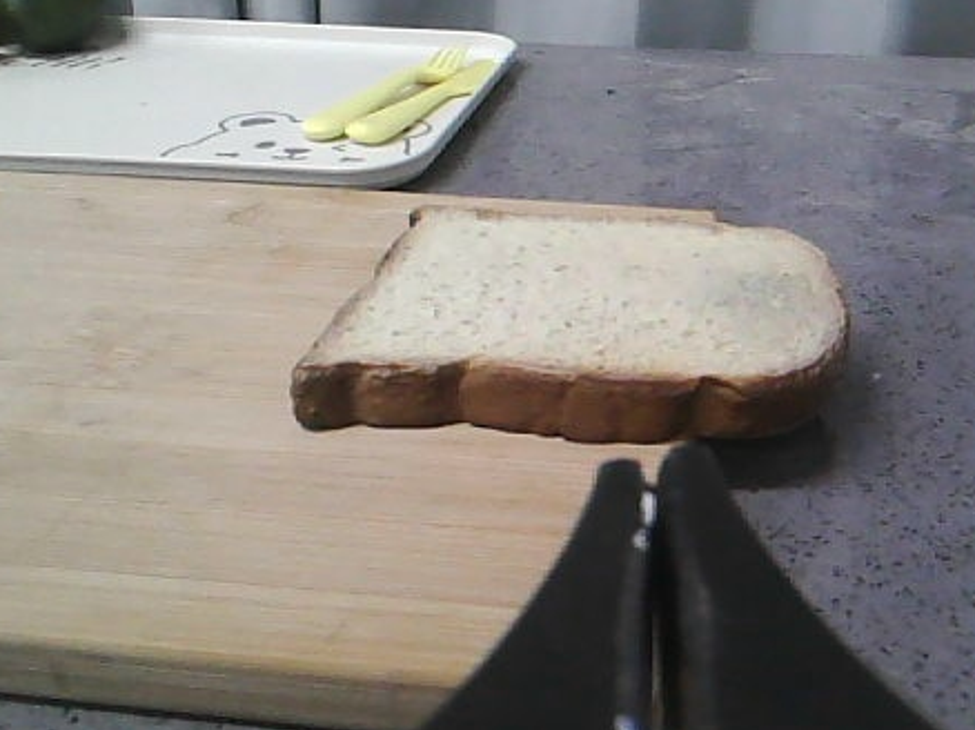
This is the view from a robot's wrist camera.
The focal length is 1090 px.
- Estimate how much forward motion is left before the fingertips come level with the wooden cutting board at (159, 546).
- 9.6 centimeters
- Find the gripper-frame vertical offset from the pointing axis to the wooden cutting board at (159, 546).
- 7.2 centimeters down
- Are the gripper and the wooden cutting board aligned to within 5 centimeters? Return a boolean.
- False
